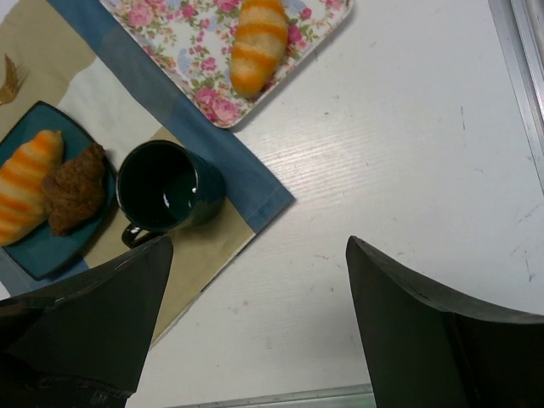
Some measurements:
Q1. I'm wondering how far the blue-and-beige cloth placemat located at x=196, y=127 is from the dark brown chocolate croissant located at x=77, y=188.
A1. about 15 centimetres

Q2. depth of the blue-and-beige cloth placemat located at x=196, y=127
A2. about 40 centimetres

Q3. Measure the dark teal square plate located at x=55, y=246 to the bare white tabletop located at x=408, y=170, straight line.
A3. about 44 centimetres

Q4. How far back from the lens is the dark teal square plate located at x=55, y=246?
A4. about 42 centimetres

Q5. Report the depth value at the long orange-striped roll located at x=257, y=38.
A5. about 36 centimetres

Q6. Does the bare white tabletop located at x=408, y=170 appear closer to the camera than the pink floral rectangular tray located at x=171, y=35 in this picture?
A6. yes

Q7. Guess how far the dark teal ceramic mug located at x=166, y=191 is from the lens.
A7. about 40 centimetres

